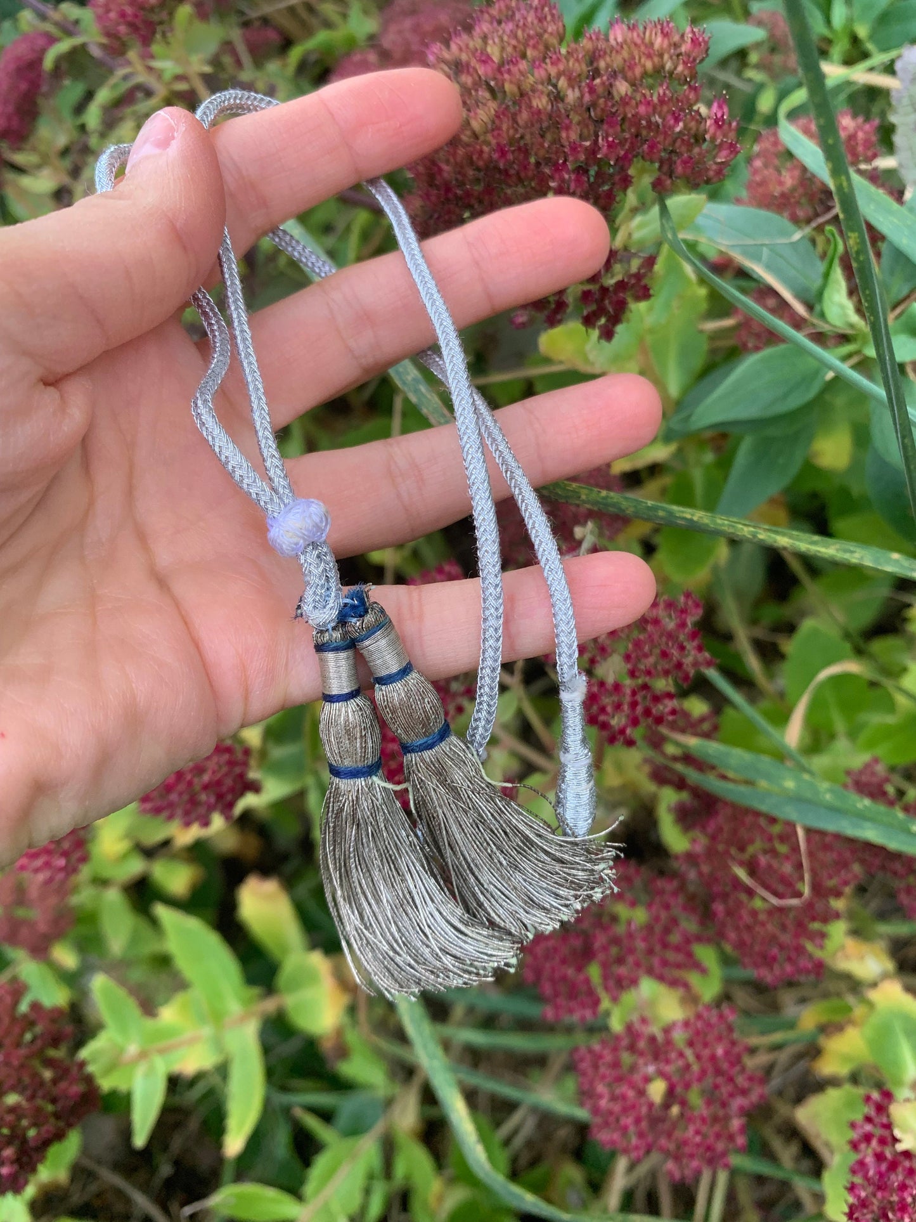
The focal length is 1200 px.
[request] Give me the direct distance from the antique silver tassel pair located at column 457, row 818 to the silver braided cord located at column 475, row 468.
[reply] 7.7 cm
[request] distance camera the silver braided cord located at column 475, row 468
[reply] 26.7 cm
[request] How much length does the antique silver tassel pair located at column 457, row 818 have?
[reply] 19.7 cm
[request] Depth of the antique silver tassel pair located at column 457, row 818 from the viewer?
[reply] 26.1 cm
